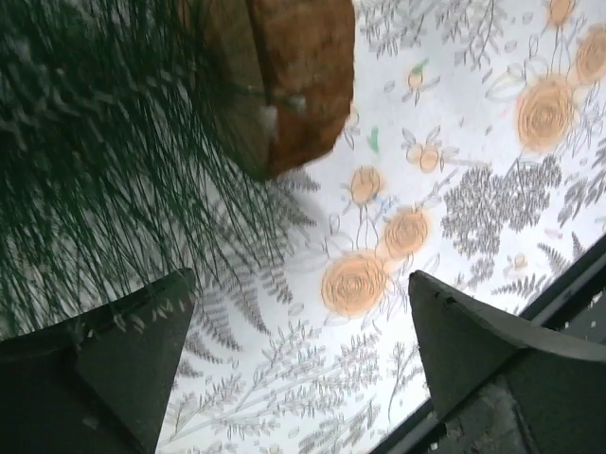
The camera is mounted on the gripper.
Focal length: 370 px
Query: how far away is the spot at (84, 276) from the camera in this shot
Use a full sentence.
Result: The spot at (84, 276) has a depth from the camera of 0.170 metres.
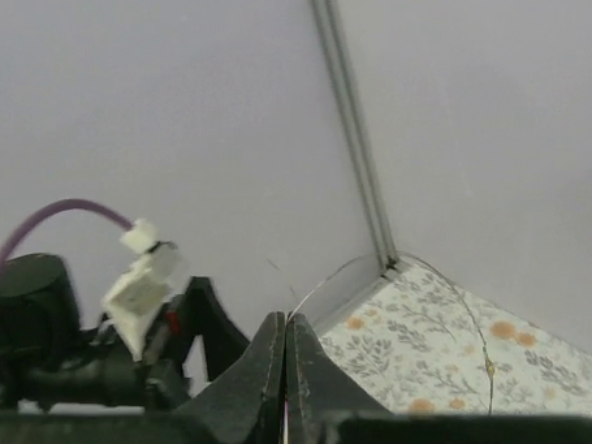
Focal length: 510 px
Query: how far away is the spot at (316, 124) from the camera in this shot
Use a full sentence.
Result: The spot at (316, 124) has a depth from the camera of 0.887 metres.
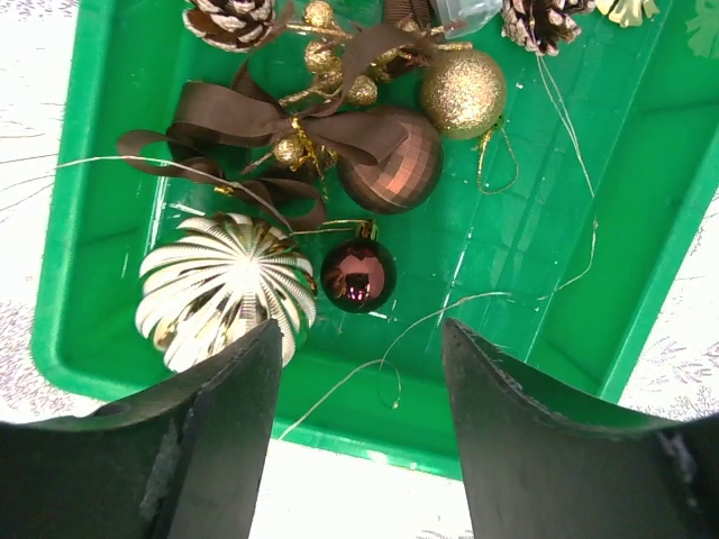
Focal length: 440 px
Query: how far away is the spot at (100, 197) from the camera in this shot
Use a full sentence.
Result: The spot at (100, 197) has a depth from the camera of 0.172 metres.
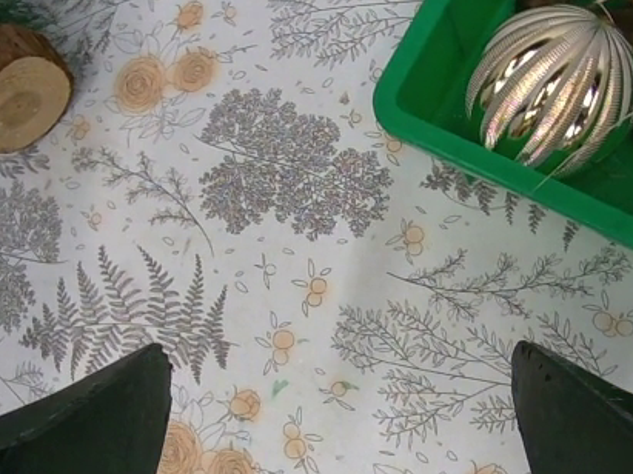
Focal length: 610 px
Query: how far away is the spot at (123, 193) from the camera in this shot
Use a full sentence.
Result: The spot at (123, 193) has a depth from the camera of 0.400 metres.
